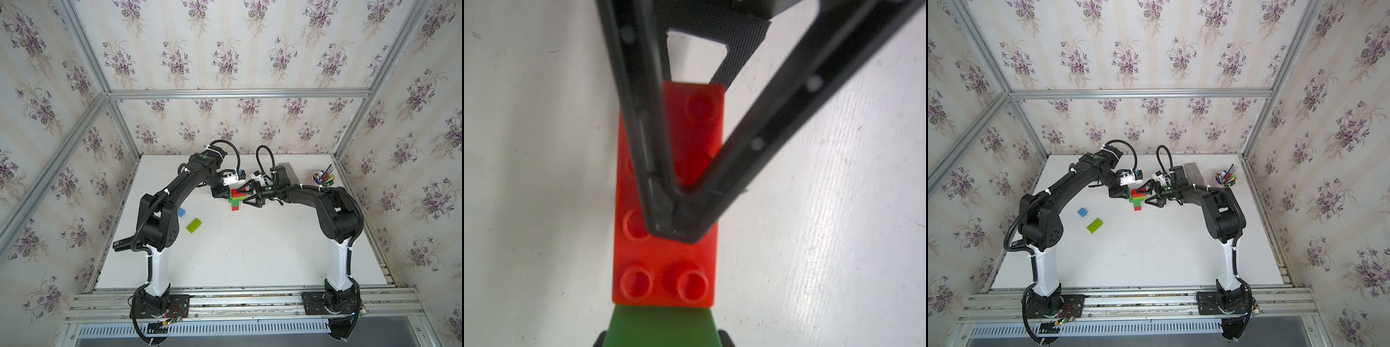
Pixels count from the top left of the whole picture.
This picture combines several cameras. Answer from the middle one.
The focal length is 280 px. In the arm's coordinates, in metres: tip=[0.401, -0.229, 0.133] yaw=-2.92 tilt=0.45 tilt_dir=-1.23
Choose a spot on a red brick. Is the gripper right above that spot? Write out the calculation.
Red brick: pixel (665, 269)
Where the gripper would land: (666, 344)
Gap right in the picture ~ 0.000 m
Gap up in the picture ~ 0.028 m
Picture right, in the arm's axes = (cos(yaw), sin(yaw)) = (cos(-2.92), sin(-2.92)) = (-0.976, -0.220)
Picture up, in the arm's axes = (-sin(yaw), cos(yaw)) = (0.220, -0.976)
Move = gap right * picture right + gap up * picture up = 0.000 * (-0.976, -0.220) + 0.028 * (0.220, -0.976) = (0.006, -0.027) m
Target = tip + move = (0.401, -0.229) + (0.006, -0.027) = (0.407, -0.256) m
Distance to move = sqrt(0.006**2 + (-0.027)**2) = 0.028 m
Lined up (within 0.02 m)? 0.028 >= 0.02, so no
